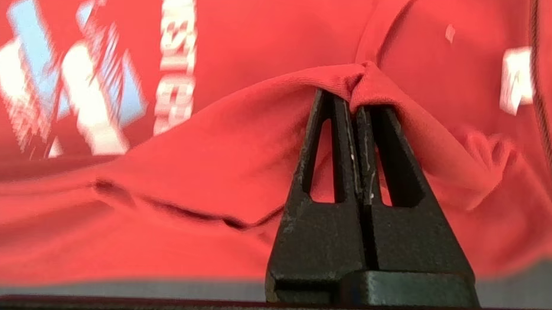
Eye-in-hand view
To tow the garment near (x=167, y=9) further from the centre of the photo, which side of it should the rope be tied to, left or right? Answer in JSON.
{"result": "left"}
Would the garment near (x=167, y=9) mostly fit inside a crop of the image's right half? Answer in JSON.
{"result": "no"}
